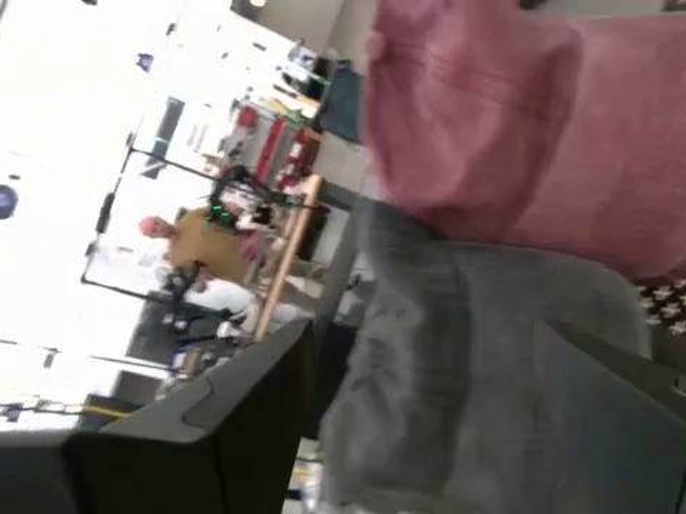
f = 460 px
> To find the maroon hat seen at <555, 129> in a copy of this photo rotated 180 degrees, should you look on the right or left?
left
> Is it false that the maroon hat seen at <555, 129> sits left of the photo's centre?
yes
